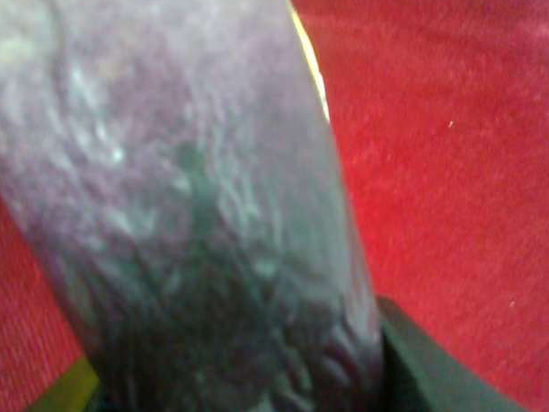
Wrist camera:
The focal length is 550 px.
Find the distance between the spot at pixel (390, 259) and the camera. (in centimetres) 28.4 cm.
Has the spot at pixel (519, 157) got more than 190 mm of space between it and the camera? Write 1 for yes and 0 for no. 1
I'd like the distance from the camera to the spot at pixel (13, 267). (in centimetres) 22.1 cm.
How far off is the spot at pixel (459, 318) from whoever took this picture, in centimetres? 29.6 cm.
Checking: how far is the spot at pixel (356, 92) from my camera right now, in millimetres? 285 mm.
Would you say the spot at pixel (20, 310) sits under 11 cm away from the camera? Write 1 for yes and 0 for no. 0
